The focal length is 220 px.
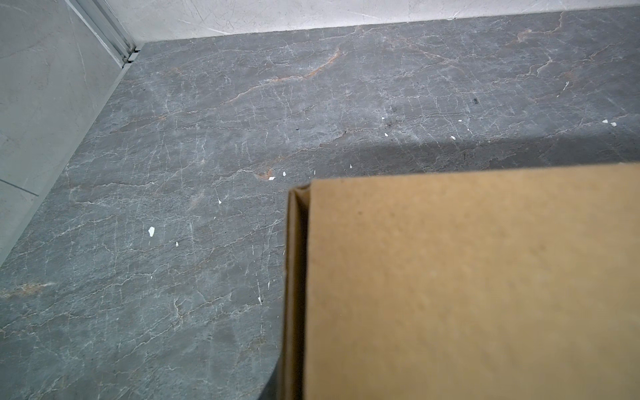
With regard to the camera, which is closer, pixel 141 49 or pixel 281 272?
pixel 281 272

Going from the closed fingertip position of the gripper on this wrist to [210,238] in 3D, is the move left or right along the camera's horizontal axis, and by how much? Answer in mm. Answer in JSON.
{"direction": "left", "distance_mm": 106}

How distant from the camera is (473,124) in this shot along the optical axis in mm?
255

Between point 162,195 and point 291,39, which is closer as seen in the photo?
point 162,195

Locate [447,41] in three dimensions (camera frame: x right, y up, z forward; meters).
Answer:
(0.188, 0.205, 0.328)

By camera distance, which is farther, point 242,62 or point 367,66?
point 242,62

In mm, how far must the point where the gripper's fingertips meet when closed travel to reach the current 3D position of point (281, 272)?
108

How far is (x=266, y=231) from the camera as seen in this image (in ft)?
0.709

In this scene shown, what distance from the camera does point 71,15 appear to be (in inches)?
13.83

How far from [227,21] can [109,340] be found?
0.437 metres

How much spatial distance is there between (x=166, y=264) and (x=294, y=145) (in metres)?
0.169

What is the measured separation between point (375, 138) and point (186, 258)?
0.227 meters

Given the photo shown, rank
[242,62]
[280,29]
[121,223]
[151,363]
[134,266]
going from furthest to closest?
1. [280,29]
2. [242,62]
3. [121,223]
4. [134,266]
5. [151,363]

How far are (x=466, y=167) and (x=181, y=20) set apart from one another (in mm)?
490

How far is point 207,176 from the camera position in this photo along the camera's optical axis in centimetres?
25.2

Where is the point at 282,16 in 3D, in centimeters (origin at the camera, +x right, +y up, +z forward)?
(-6.3, 28.0, 38.3)

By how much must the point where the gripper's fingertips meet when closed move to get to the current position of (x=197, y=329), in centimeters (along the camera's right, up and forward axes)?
(-10.0, -5.5, 8.8)

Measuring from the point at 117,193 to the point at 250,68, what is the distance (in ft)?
0.759

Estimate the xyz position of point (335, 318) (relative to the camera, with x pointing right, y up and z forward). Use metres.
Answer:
(0.003, -0.026, 0.048)

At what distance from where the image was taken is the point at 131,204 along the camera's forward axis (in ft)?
0.800

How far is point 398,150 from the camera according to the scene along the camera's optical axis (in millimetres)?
246

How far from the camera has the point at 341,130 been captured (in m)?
0.266

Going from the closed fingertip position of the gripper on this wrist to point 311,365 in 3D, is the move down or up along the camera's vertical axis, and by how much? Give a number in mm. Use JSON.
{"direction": "up", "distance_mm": 18}

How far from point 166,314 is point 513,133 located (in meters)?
0.381

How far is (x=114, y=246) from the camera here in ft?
0.730

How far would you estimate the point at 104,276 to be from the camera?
20.9 cm

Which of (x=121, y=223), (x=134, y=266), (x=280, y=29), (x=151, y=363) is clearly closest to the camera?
(x=151, y=363)
